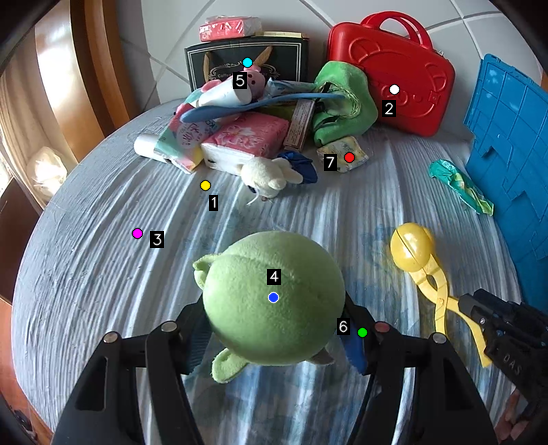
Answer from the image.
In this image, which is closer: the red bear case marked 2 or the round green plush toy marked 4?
The round green plush toy.

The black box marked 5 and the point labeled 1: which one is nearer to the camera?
The point labeled 1.

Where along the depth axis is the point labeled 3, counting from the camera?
234 mm.

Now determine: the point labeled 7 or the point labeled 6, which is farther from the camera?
The point labeled 7.

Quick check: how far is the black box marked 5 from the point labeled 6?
493 mm.

